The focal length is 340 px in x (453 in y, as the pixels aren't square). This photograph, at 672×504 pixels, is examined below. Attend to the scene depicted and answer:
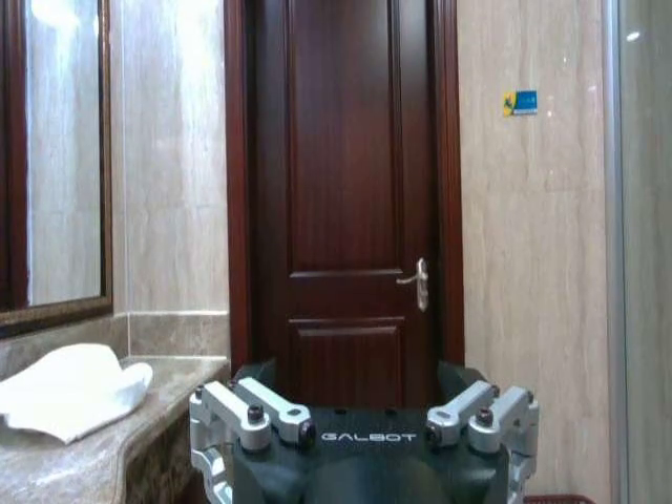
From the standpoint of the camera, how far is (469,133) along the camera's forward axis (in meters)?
1.207

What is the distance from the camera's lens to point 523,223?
1190 millimetres

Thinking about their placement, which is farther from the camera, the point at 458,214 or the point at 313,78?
the point at 313,78

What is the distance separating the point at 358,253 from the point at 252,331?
0.446 meters

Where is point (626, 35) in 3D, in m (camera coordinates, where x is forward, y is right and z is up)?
(1.166, 0.970, 0.563)

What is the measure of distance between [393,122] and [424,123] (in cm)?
11.9

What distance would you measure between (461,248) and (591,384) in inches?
22.38

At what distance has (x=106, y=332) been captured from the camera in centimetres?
111.5

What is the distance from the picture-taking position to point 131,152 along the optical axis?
4.118 feet

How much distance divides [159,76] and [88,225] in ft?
1.591

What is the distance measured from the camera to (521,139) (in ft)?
3.926

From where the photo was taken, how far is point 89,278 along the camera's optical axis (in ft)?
4.078

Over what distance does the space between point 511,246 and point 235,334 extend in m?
0.992

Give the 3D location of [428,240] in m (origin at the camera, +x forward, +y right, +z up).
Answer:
(1.296, 0.333, 0.043)

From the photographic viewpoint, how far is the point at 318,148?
1318 mm

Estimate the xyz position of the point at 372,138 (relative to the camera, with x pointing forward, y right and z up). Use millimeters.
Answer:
(1310, 120, 338)

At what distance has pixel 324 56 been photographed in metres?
1.319

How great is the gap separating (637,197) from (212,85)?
59.10 inches

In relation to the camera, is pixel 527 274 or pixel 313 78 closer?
pixel 527 274

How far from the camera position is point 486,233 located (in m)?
1.196
